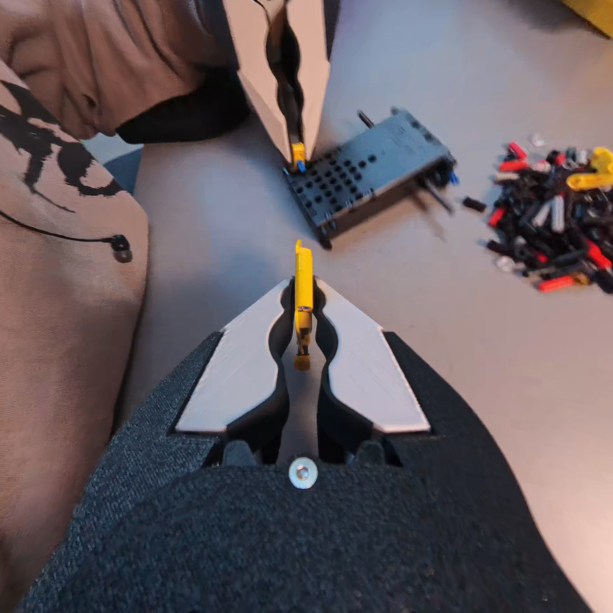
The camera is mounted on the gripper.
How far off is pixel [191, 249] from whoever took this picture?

Pixel [191, 249] sits about 0.231 meters away.

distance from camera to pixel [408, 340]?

I'd say 0.163 meters.

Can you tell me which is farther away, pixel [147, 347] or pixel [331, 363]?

Probably pixel [147, 347].

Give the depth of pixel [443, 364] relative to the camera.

Roughly 0.154 meters.

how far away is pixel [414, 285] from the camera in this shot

Somewhere near 0.175 meters.

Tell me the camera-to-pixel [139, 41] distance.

0.242 meters.

